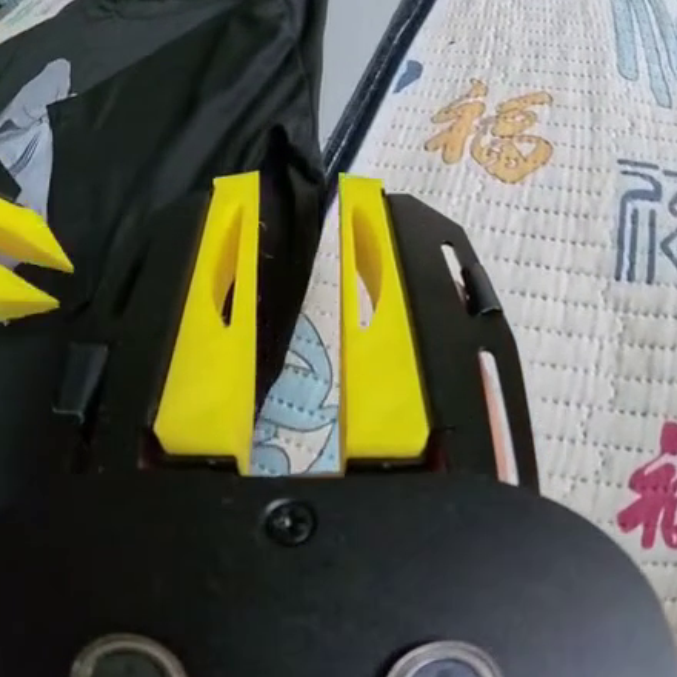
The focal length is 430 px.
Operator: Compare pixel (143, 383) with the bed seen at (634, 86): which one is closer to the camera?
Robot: pixel (143, 383)
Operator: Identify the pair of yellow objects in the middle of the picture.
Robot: They are the yellow fingers of the gripper.
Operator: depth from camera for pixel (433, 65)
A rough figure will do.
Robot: approximately 274 mm
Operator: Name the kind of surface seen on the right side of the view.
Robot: A quilted, patterned fabric cover
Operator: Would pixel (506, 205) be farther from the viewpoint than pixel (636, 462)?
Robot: yes
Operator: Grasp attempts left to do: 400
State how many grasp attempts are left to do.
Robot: There are 400 grasp attempts left to do.
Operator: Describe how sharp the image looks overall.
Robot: The image is somewhat soft, with fine details slightly blurred.
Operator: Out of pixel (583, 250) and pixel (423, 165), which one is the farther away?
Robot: pixel (423, 165)
